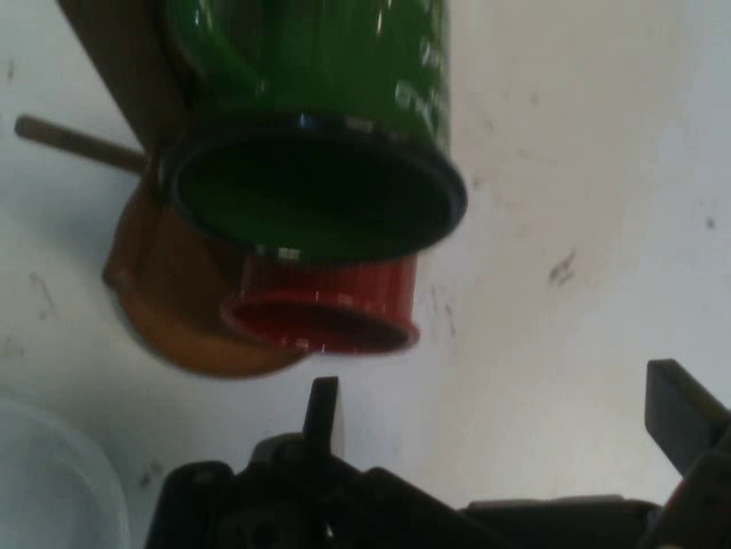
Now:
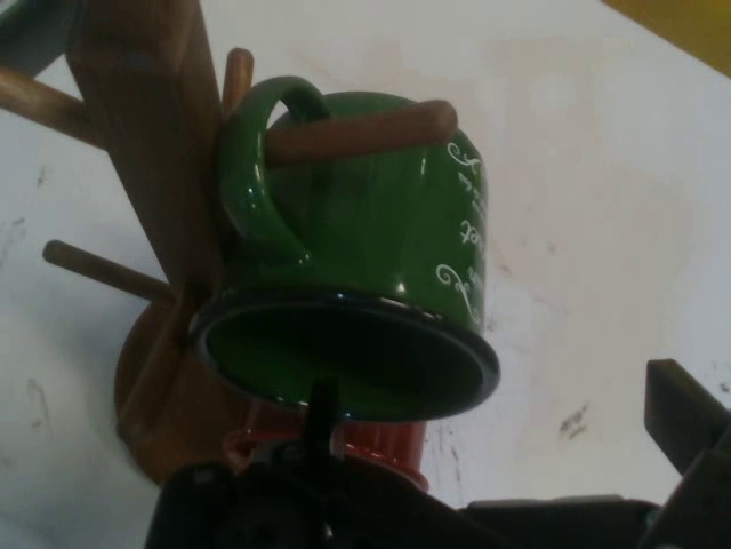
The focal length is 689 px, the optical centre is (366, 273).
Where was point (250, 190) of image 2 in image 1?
[196, 12]
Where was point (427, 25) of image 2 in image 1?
out of view
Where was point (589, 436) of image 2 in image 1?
[578, 280]
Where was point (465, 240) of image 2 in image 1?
[424, 61]
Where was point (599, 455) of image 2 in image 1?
[587, 298]
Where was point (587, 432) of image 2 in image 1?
[576, 278]
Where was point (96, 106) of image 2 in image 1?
out of view
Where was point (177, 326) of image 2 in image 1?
[152, 181]
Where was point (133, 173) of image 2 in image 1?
[77, 11]
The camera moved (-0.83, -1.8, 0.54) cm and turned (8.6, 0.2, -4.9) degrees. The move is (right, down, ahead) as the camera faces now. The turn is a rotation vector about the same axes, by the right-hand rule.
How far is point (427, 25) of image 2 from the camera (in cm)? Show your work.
In image 1: out of view, so can't triangulate
Depth by eye ~ 51.5 cm
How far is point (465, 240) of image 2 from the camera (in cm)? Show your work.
In image 1: (424, 61)
Lens distortion: small
Corrected for the turn = (424, 61) rotated by (-8.6, -0.2, 4.9) degrees = (433, 175)
Shift in y = 175 - 240 = -65 px
Pixels from centre = 175 - 273 = -98 px
Depth = (focal length * move down - pixels from centre * move ahead) / shift = (689 * (-1.8) - (-98) * 0.54) / (-65) = (-1240.2 - (-52.92)) / (-65) = -1187.28 / (-65) = 18.3 cm
